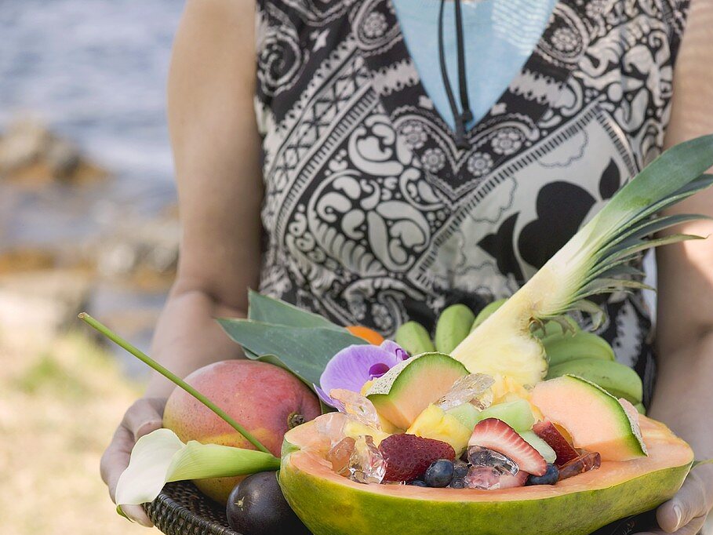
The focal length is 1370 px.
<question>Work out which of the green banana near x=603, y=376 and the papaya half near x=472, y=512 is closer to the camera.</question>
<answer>papaya half</answer>
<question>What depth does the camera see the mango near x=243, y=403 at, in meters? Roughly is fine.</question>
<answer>0.94</answer>
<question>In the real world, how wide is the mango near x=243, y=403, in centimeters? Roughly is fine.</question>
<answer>10</answer>
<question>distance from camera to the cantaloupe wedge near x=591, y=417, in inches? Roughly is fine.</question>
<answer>35</answer>
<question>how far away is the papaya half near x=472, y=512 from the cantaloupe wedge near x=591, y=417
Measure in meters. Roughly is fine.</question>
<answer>0.13</answer>
